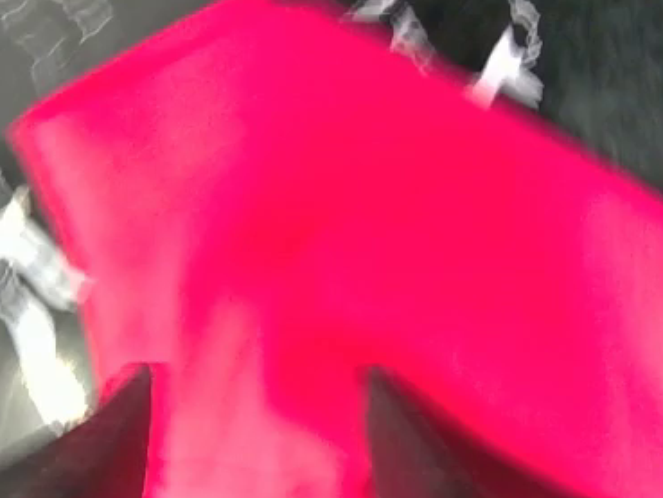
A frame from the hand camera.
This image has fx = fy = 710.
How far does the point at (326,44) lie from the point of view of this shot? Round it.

~0.15 m

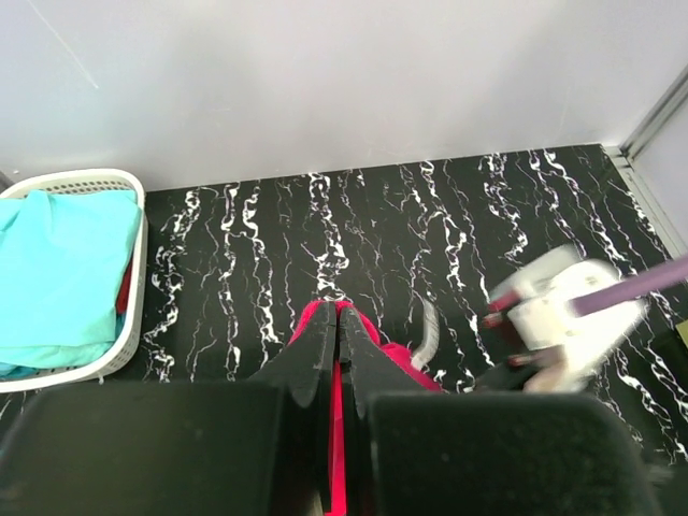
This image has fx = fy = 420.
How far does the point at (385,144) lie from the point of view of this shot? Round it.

~0.77 m

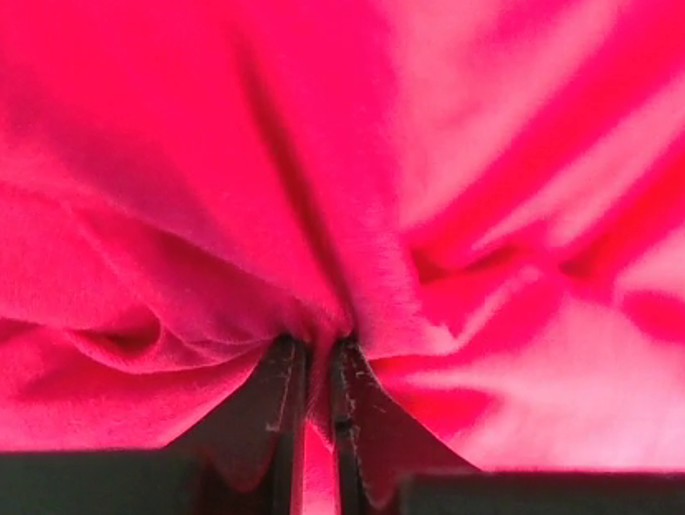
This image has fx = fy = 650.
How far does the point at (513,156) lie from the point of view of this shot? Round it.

~0.13 m

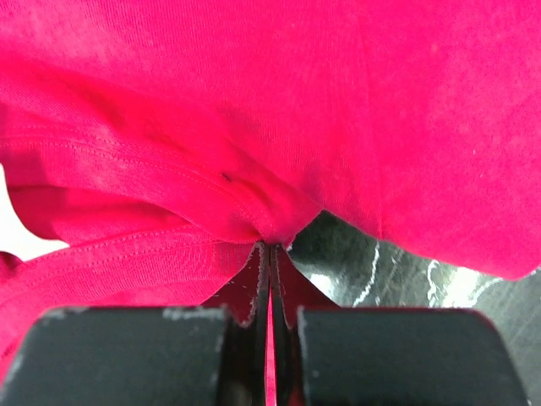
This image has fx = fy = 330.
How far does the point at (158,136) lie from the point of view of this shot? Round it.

~0.13 m

